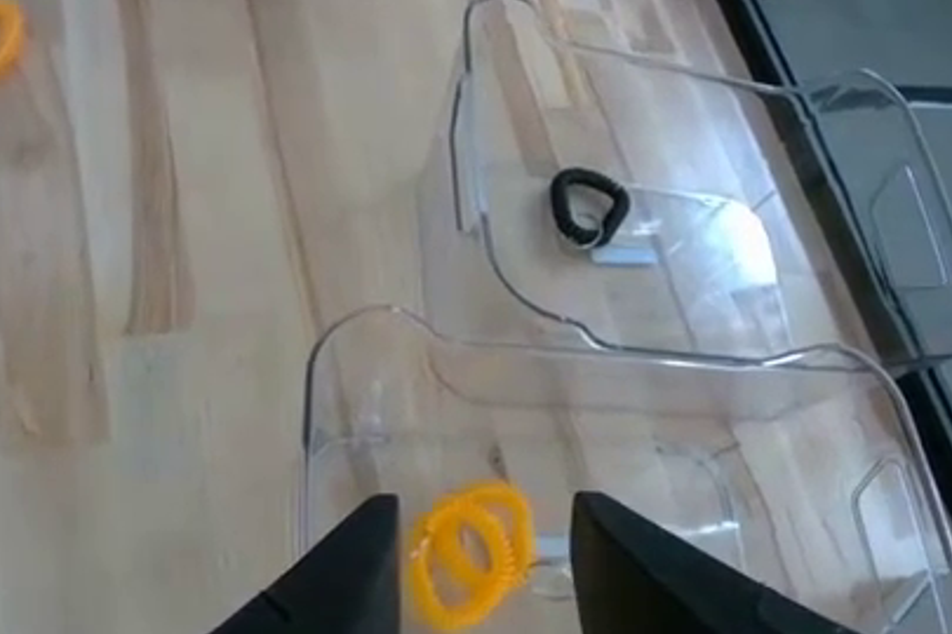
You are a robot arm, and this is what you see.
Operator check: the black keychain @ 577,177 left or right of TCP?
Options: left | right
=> right
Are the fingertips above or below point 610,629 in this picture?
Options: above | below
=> above
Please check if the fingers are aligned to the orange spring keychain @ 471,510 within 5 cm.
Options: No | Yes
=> No
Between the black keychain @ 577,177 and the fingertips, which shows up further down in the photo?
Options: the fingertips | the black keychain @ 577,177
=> the fingertips
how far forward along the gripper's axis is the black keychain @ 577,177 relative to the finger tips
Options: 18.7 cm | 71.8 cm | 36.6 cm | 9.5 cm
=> 36.6 cm
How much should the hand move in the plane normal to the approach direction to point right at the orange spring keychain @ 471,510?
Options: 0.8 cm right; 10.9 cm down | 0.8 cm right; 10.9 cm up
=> 0.8 cm right; 10.9 cm down
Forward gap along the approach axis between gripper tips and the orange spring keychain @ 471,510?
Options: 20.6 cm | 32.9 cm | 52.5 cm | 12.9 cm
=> 20.6 cm
